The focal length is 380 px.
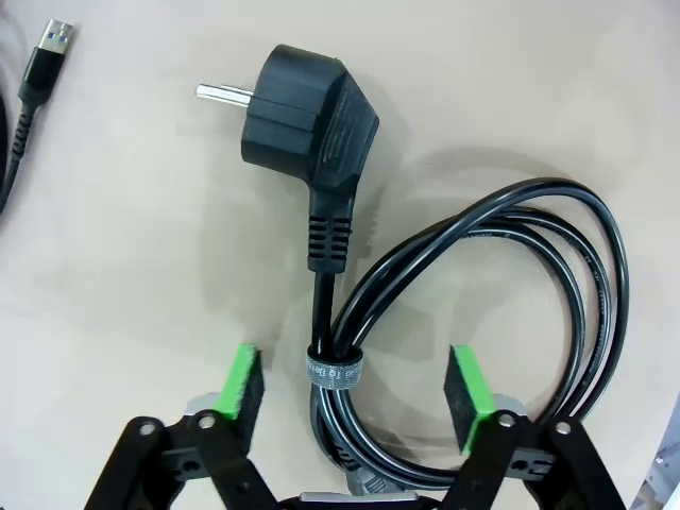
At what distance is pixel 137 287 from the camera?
14.1cm

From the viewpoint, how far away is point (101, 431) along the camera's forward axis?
0.167 metres

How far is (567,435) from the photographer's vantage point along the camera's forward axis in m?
0.085

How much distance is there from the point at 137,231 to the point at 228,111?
57 millimetres

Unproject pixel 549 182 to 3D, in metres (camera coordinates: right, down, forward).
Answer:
(0.076, -0.030, 0.125)

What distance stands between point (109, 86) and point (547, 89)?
165 mm

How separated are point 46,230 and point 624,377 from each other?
304 mm

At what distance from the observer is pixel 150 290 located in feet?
0.464

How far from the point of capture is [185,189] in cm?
12.9

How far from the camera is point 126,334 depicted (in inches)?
5.81

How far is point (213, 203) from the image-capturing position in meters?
0.131

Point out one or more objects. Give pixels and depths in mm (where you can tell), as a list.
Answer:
- black plug [309, 117]: 93 mm
- power cable [477, 265]

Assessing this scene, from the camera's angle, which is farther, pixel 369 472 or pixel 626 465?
pixel 626 465

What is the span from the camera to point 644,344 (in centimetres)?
16.6

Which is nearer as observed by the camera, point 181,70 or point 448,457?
point 181,70

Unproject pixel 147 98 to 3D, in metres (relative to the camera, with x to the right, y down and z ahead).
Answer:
(-0.070, -0.060, 0.117)

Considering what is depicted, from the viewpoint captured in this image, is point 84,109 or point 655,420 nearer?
point 84,109

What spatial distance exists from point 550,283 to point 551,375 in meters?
0.052
